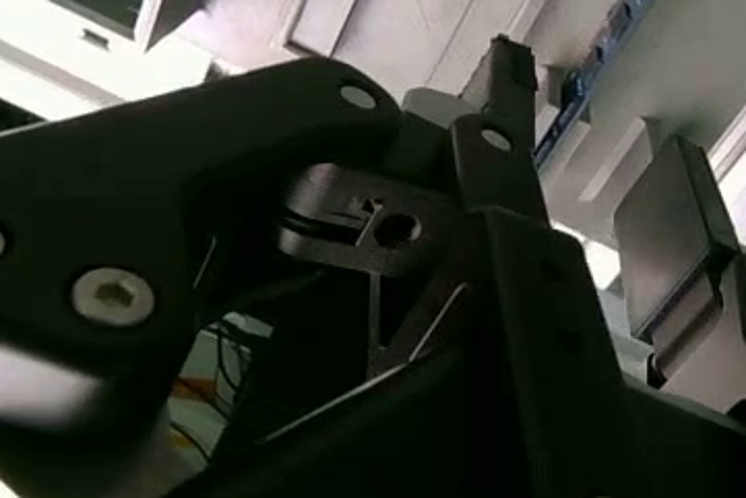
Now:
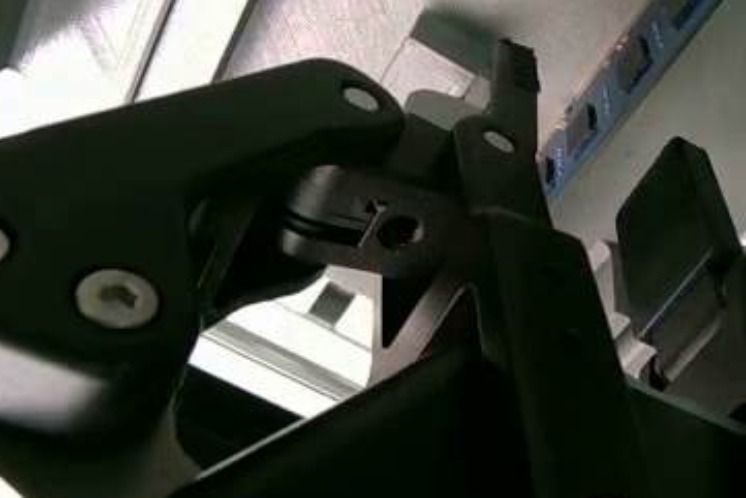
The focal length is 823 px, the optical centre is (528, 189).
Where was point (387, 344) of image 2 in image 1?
on the gripper
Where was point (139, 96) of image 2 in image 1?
[299, 21]
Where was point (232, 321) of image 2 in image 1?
hidden
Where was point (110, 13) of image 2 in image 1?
out of view
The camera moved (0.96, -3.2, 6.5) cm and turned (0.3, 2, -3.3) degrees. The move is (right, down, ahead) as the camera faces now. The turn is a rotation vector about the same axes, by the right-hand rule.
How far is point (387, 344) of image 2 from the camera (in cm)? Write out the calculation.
Match in image 1: it moves with the camera, so can't triangulate
Depth ≈ 11.9 cm
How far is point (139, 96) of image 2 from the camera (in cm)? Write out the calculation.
Match in image 1: (299, 21)
Lens distortion: small
Without the rotation = (299, 21) rotated by (-0.3, -2, 3.3) degrees = (278, 10)
Parallax in x = 278 - 139 = 139 px
Pixels from centre = 278 - 528 = -250 px
Depth = (focal length * move right - pixels from centre * move ahead) / parallax = (823 * 0.96 - (-250) * 6.5) / 139 = (790.08 - (-1625)) / 139 = 2415.08 / 139 = 17.4 cm
